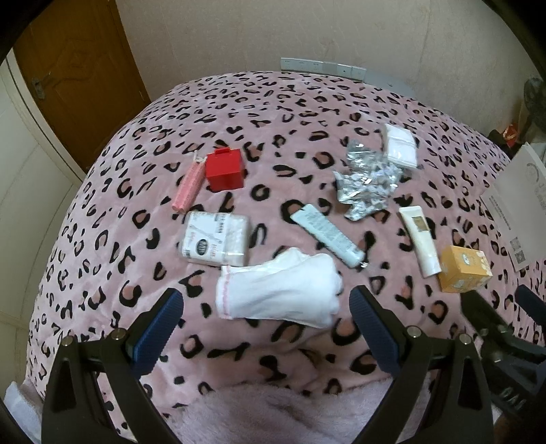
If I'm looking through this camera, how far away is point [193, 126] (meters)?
0.371 m.
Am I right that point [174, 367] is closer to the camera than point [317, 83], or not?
Yes.
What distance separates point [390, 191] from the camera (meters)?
0.280 m.
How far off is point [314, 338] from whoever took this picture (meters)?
0.201 m.
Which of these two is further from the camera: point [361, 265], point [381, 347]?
Point [361, 265].
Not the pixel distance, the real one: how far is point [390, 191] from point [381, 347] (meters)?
0.275 m.
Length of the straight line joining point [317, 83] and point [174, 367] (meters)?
0.689 m.
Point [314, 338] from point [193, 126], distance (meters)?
0.418 m.
